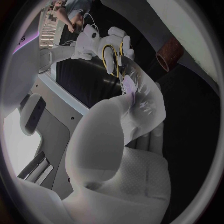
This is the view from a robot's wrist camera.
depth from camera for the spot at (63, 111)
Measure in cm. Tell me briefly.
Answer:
From the lens, the spot at (63, 111) is about 114.7 cm away.
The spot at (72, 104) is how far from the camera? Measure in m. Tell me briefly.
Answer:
The distance from the camera to the spot at (72, 104) is 1.315 m.
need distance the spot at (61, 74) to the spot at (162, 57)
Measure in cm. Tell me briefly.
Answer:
The estimated distance from the spot at (162, 57) to the spot at (61, 74) is 169.9 cm.
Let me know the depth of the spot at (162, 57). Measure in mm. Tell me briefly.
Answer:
Seen from the camera, the spot at (162, 57) lies at a depth of 163 mm.
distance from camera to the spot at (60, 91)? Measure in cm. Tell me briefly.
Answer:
The spot at (60, 91) lies at roughly 122.8 cm from the camera.
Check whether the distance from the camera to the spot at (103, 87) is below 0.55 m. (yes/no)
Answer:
no
